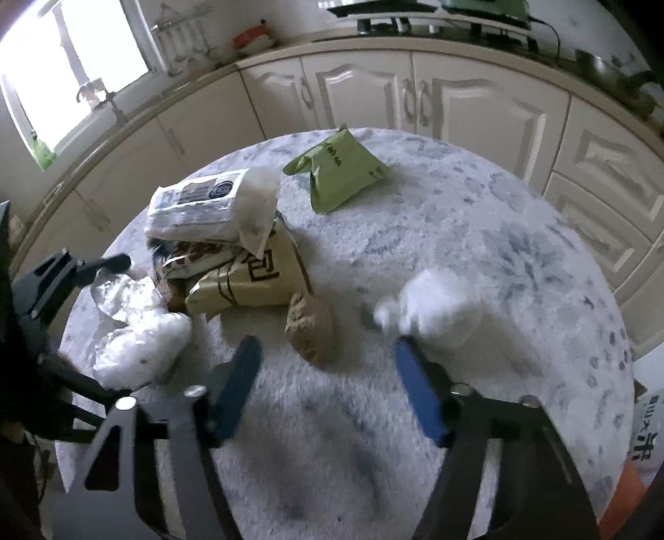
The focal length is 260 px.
Between the spot at x=329, y=314 and the spot at x=474, y=113, the one lying at greater depth is the spot at x=474, y=113.
Of the spot at x=488, y=395 and the spot at x=462, y=231, the one with the larger depth is the spot at x=462, y=231.
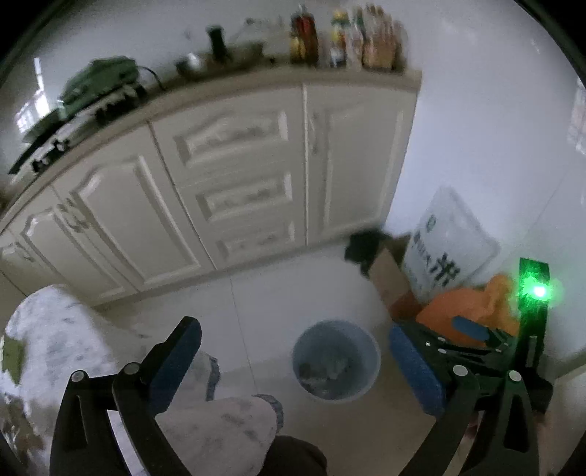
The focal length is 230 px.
Between the spot at x=347, y=449 and the spot at x=120, y=158, the one lying at greater depth is the spot at x=347, y=449.
Of the spot at x=376, y=306 and the spot at x=316, y=73, the one with the larger depth is the spot at x=376, y=306.
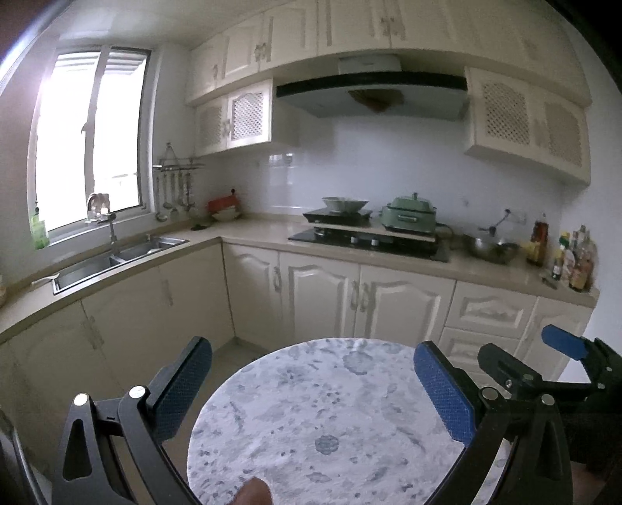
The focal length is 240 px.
Between the spot at x=229, y=114 and the spot at x=174, y=289, the one lying at greater depth is the spot at x=229, y=114.
Of the spot at x=218, y=83 and the spot at x=466, y=361, the one with the larger depth is the spot at x=218, y=83.
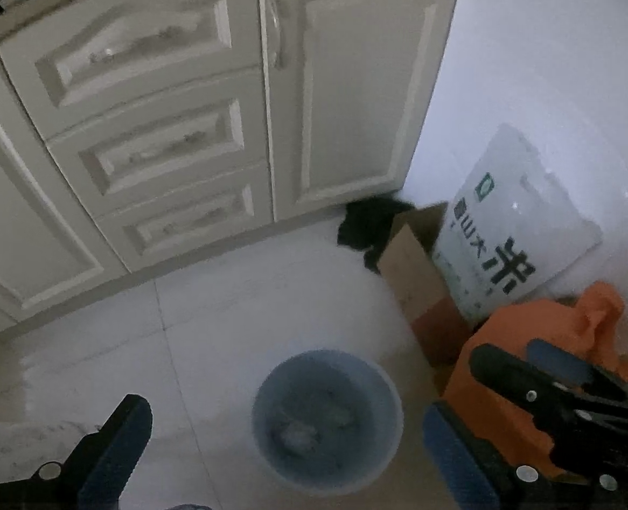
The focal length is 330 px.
Between the spot at x=511, y=381 and the spot at x=230, y=18, the one lying at greater depth is the spot at x=230, y=18.
Of the spot at x=300, y=62 and the spot at x=429, y=295, the one with the larger depth is the spot at x=429, y=295.
